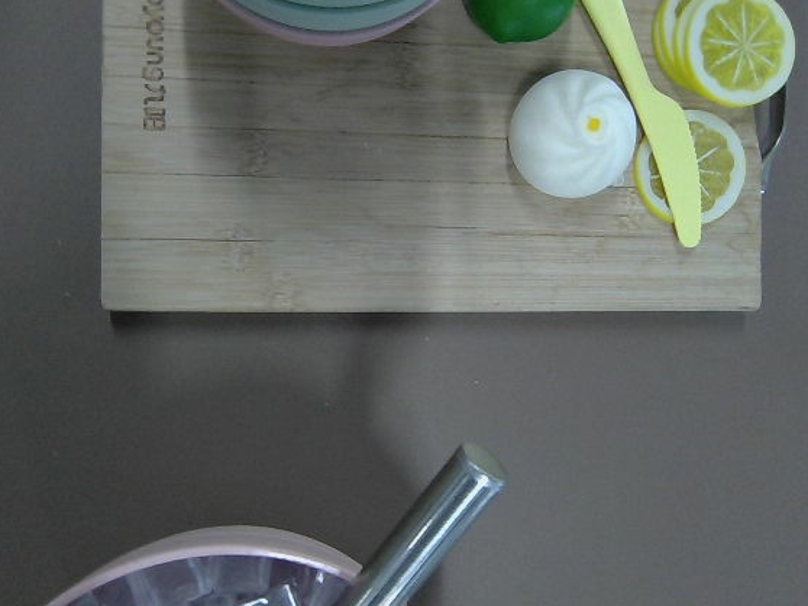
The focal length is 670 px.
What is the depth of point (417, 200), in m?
0.327
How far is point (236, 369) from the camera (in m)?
0.332
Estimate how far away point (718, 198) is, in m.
0.340
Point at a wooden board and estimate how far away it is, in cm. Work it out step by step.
Location: (312, 178)
Opposite edges: (431, 12), (431, 310)
Span in the image = 310 - 12 = 298 px
Real span ≈ 14.6 cm
Depth = focal length * real span / span in the image = 670 * 14.6 / 298 = 32.8 cm
